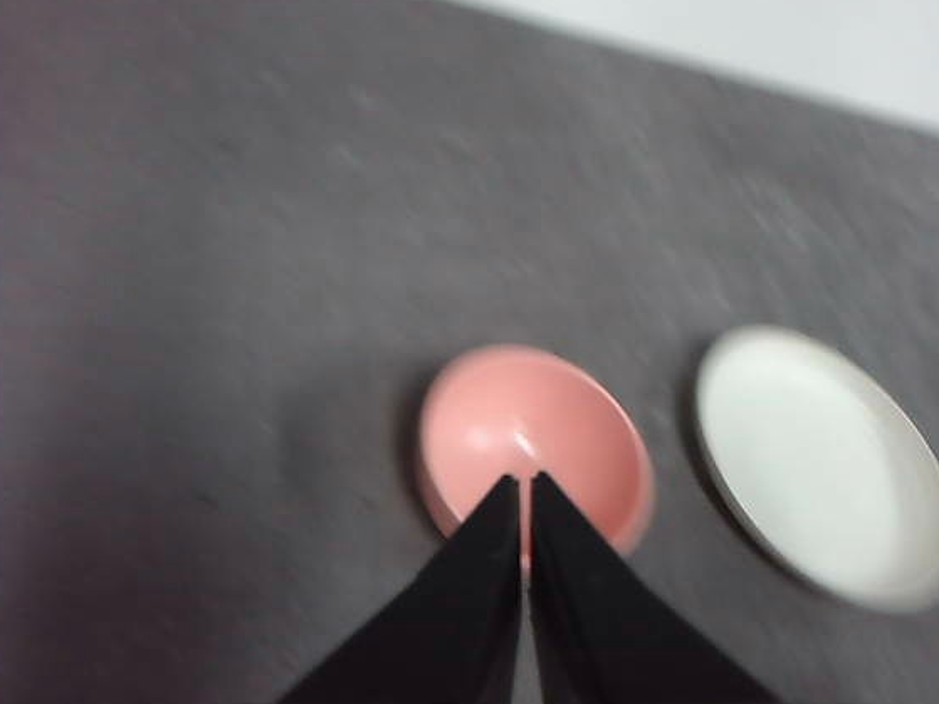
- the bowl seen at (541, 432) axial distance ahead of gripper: 271 millimeters.
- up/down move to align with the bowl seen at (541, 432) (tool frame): 141 millimeters down.
